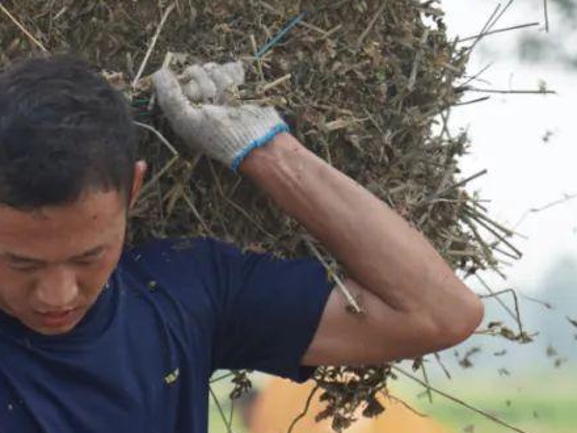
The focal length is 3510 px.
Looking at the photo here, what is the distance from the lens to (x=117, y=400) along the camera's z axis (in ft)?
23.4

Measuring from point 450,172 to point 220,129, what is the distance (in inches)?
35.7

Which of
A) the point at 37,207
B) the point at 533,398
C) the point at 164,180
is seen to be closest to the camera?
the point at 37,207

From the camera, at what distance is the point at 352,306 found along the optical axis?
7456 millimetres

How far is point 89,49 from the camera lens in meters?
8.19

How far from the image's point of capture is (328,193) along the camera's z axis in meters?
7.50

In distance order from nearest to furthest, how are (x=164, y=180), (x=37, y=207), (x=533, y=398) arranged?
1. (x=37, y=207)
2. (x=164, y=180)
3. (x=533, y=398)

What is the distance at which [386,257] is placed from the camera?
7.41m

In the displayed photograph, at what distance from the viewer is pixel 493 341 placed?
9.49 meters

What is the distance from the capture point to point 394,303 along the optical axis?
24.5ft

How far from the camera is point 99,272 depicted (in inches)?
271

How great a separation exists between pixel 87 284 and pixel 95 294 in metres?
0.06

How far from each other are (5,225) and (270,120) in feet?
3.57

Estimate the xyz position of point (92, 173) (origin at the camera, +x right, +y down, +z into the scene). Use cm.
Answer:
(-38, -8, 672)

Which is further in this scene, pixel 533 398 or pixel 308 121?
pixel 533 398

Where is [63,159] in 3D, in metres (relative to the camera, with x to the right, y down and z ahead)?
(-0.43, -0.11, 6.67)

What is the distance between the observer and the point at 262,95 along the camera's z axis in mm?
7973

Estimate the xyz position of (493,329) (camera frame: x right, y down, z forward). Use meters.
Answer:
(0.48, 0.26, 8.20)

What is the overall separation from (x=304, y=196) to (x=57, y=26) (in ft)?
3.00

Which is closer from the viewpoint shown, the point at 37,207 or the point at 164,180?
the point at 37,207

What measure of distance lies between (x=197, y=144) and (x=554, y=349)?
4.83ft

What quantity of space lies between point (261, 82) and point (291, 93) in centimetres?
13

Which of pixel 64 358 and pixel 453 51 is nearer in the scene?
pixel 64 358
